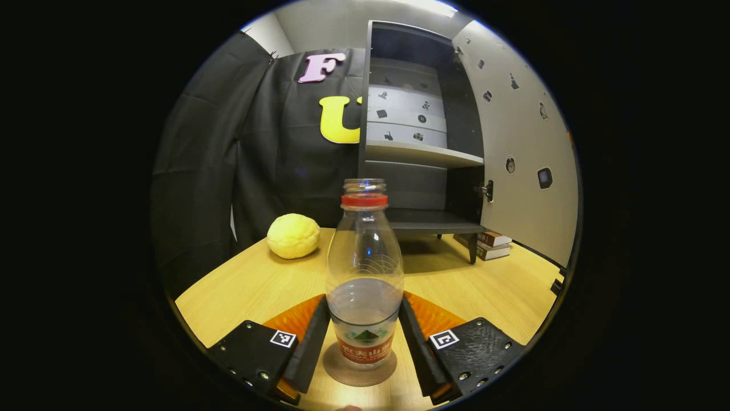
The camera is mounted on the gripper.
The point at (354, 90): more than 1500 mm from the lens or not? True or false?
False.
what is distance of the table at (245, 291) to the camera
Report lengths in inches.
Approx. 12.0 in.
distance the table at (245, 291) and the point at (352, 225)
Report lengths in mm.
Approx. 379 mm.
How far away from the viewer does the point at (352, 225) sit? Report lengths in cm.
Approx. 11.7 cm.
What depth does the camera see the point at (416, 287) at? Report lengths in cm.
Approx. 37.5 cm.
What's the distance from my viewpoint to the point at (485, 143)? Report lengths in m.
Approx. 0.392 m.
